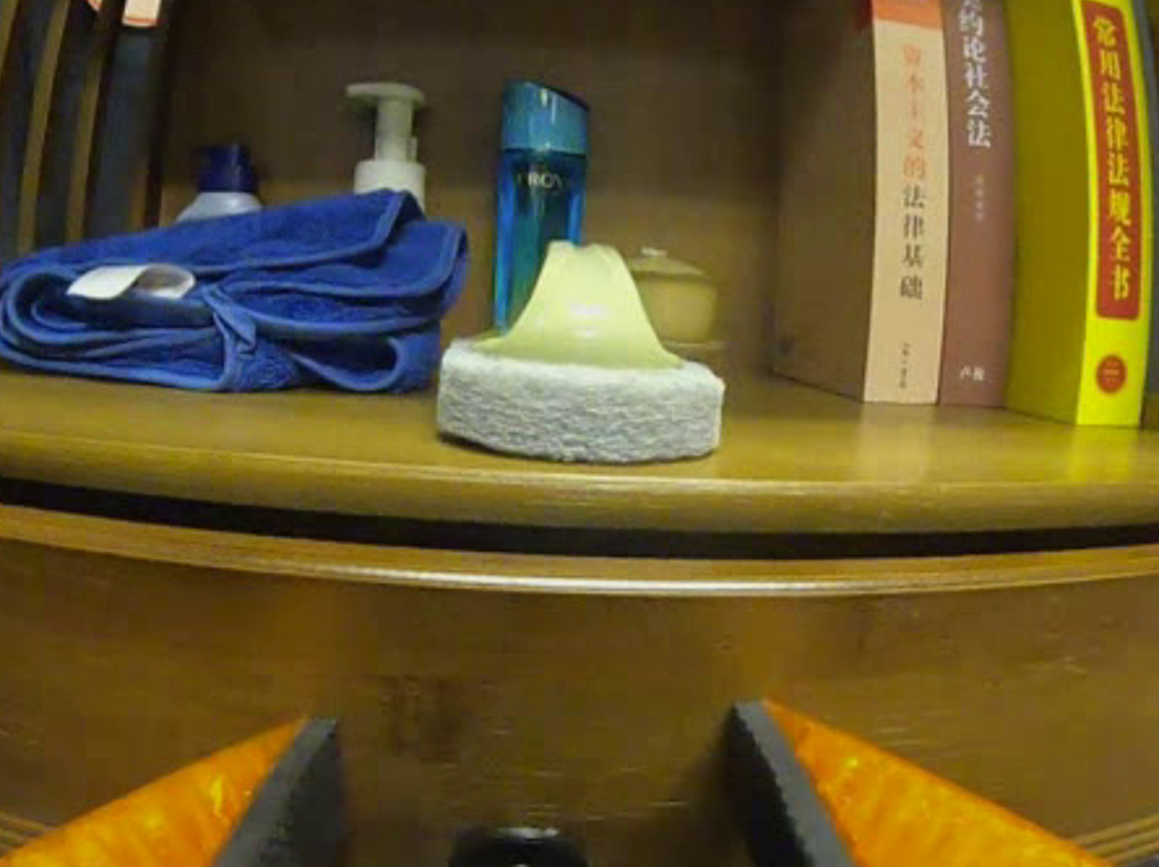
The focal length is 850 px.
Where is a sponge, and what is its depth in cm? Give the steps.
Location: (579, 368)
Opposite edges: (460, 342), (696, 363)
Apparent size = √((696 - 460)² + (363 - 342)²) = 237 px
Real size ≈ 6.5 cm
Depth = focal length × real size / apparent size = 850 × 6.5 / 237 = 23.3 cm
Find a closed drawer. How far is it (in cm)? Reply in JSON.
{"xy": [503, 649], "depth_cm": 14.4}
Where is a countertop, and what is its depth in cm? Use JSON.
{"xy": [295, 446], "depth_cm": 21.2}
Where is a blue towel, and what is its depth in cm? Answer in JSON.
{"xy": [230, 298], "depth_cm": 30.1}
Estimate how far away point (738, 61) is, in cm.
54.1
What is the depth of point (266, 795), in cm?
11.4
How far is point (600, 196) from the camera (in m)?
0.55
